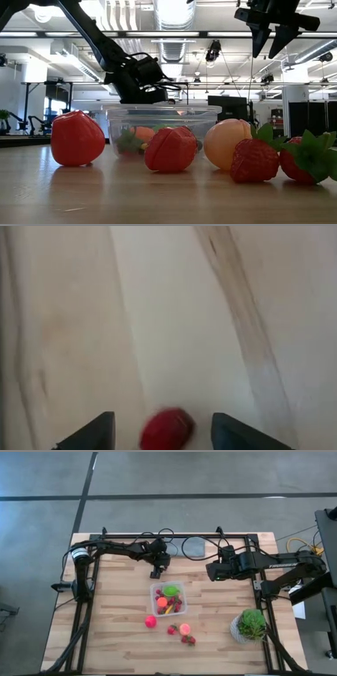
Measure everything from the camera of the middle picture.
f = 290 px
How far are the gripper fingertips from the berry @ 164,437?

0.6 centimetres

